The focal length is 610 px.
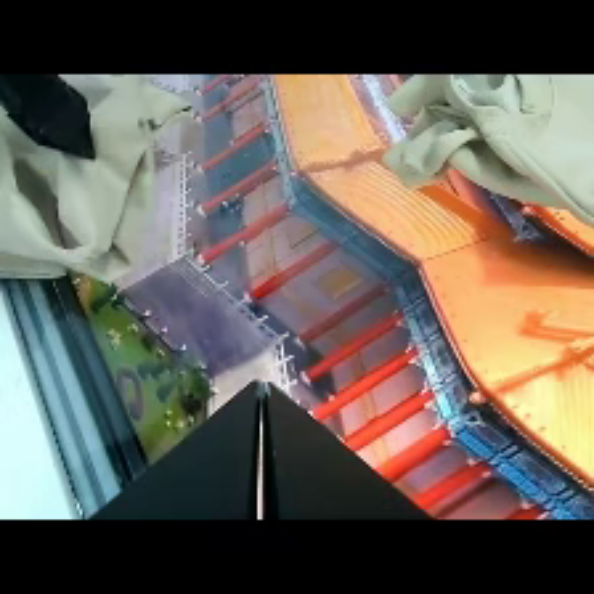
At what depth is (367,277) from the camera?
54.8 cm

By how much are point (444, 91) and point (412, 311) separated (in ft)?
0.73

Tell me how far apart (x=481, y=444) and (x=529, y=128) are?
0.27 meters

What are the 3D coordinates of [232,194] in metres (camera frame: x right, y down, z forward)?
(-0.028, -0.147, 0.663)

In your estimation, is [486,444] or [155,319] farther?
[155,319]

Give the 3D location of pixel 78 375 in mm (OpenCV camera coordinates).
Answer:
(-177, 45, 597)

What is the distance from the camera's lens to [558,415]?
430 millimetres

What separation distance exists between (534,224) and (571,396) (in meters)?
0.16

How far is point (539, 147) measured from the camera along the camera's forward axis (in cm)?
49.9

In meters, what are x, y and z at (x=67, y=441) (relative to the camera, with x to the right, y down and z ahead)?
(-0.175, 0.104, 0.561)

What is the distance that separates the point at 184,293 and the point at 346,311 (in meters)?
0.17

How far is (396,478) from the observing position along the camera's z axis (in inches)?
17.47

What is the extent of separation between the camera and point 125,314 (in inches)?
24.41

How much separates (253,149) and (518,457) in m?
0.44

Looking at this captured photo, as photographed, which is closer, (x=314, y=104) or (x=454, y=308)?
(x=454, y=308)

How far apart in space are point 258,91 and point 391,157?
22.6 centimetres

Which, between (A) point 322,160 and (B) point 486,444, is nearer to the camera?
(B) point 486,444

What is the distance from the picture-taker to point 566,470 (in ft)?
1.35

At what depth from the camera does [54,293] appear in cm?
66.7

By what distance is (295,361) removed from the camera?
1.724 ft

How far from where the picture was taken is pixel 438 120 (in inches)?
22.75
